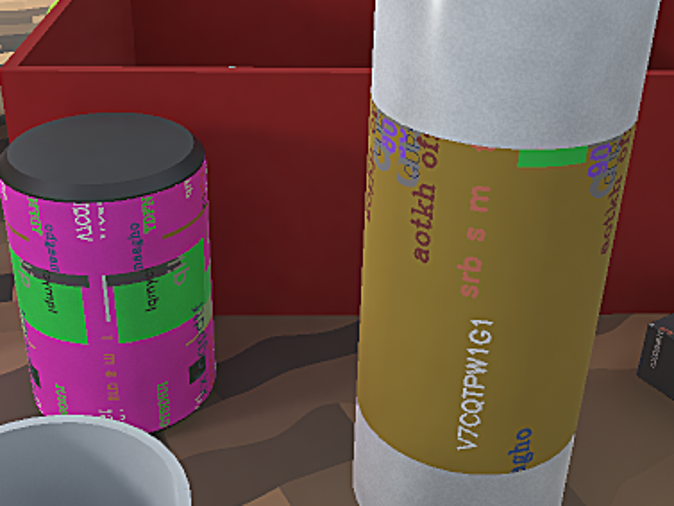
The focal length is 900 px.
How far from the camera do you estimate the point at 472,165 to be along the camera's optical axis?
9.21 inches

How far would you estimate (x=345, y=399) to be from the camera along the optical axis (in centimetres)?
37.7

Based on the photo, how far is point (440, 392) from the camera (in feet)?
0.892

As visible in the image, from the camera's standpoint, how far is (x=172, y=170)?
12.18 inches

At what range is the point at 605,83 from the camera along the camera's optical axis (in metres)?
0.226

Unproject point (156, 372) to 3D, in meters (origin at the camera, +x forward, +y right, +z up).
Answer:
(0.337, -0.067, -0.045)

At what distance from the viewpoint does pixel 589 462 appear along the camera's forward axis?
0.349 metres

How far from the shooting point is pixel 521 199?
0.776ft

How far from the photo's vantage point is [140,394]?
338 millimetres

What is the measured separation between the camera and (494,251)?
245 mm
